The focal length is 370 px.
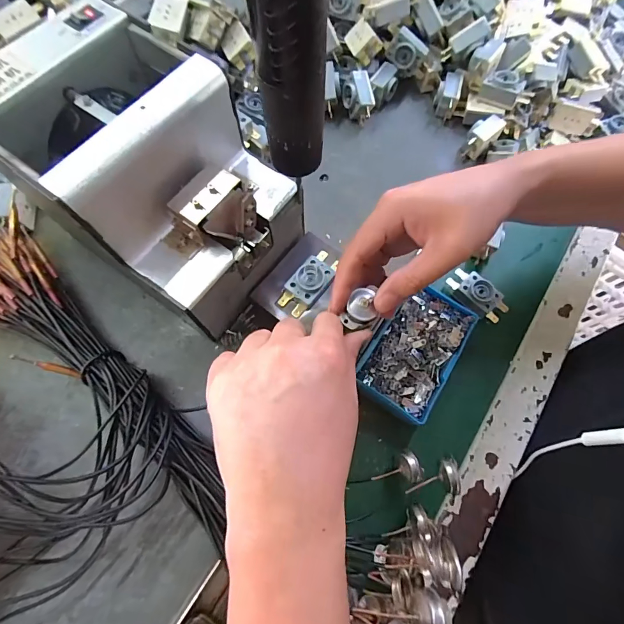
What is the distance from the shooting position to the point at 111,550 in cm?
26.6

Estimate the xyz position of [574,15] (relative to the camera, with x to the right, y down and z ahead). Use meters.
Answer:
(0.311, -0.351, 0.427)

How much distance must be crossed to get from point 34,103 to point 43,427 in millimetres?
232

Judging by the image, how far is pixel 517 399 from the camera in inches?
13.16

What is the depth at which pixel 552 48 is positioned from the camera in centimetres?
41.0

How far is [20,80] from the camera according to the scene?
21.7cm

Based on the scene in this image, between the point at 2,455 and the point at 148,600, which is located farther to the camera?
the point at 2,455

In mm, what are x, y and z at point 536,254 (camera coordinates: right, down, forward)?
(235, -60, 382)

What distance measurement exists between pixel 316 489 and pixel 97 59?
0.962 ft

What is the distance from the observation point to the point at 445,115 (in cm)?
39.1

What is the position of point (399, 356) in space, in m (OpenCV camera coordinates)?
(0.079, 0.040, 0.336)

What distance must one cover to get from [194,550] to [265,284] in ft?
0.660

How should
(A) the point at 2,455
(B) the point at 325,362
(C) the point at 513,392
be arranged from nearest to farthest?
(B) the point at 325,362 → (A) the point at 2,455 → (C) the point at 513,392

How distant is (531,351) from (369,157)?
0.247m

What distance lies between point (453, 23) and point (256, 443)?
17.36 inches

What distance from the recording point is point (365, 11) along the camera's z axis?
1.227 feet

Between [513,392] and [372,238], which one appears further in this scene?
[513,392]

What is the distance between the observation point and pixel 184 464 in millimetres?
256

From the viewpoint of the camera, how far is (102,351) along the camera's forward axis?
0.292m

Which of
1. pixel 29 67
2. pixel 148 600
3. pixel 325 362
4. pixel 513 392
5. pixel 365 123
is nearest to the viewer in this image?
pixel 325 362

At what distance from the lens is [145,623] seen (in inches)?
9.96

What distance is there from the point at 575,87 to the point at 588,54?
4.5 cm

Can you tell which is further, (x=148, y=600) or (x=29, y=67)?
(x=148, y=600)
